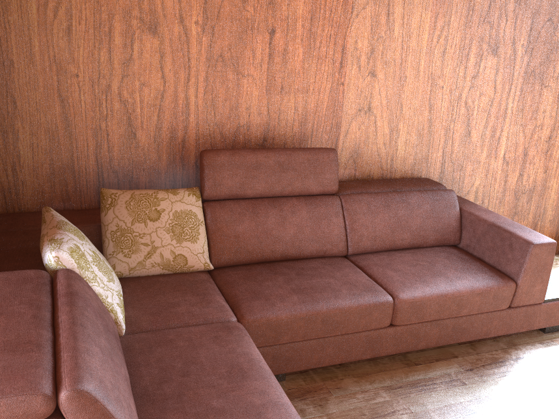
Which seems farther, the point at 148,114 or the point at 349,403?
the point at 148,114

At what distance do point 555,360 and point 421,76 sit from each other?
4.78 ft

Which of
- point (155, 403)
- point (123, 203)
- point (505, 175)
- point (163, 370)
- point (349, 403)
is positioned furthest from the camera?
point (505, 175)

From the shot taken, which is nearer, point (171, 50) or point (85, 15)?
point (85, 15)

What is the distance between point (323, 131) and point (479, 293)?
3.38 ft

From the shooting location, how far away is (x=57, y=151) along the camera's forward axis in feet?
7.78

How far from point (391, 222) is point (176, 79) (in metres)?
1.16

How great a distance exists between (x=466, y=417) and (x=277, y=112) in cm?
150

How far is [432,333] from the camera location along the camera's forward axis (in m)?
2.36

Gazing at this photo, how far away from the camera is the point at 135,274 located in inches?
87.2

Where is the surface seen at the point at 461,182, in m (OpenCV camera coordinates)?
(1.01, -0.15, 3.19)

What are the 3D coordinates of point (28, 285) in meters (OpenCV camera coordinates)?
(-0.68, 0.21, 1.57)

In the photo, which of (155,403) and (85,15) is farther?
(85,15)

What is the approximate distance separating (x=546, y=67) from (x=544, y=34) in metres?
0.18

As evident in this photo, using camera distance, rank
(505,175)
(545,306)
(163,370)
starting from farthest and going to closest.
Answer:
(505,175) → (545,306) → (163,370)

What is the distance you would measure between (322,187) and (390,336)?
2.34 feet

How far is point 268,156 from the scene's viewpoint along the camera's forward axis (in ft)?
8.14

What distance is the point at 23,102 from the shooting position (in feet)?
7.45

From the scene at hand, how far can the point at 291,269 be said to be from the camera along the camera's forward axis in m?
2.38

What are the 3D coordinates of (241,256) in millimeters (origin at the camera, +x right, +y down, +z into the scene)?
(-156, 192, 2391)

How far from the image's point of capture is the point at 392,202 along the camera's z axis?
2.69m

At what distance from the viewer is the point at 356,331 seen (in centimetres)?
220

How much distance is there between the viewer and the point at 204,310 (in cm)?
202
